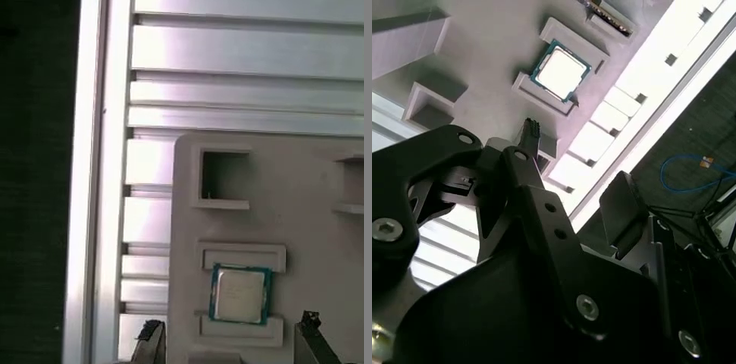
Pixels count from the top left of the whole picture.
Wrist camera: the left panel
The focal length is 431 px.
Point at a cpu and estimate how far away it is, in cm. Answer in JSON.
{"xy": [240, 295], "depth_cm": 27.4}
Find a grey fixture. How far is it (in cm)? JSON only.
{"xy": [347, 259], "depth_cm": 28.9}
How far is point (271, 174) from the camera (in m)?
0.291
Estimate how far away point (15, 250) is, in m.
1.142
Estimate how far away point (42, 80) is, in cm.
115.7
